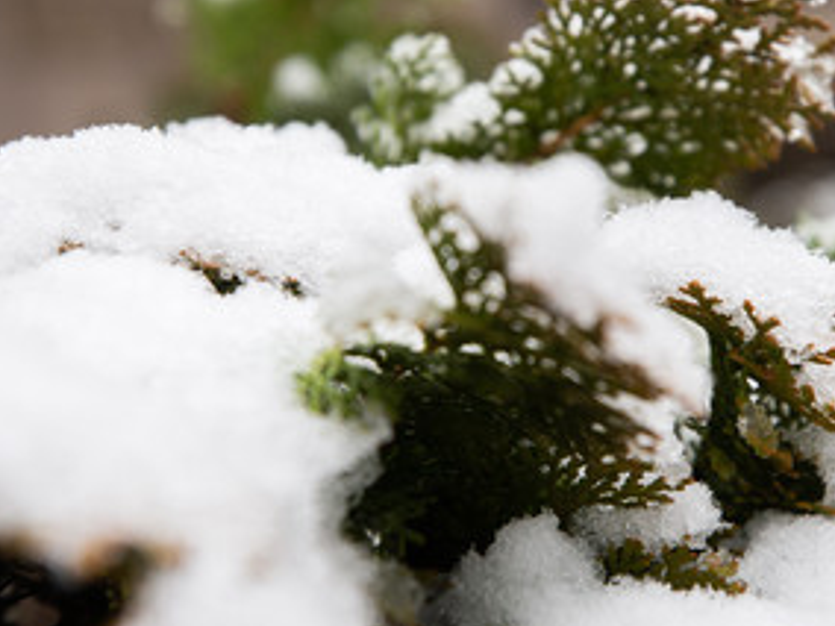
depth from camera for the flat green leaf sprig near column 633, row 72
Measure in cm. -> 28.6 centimeters
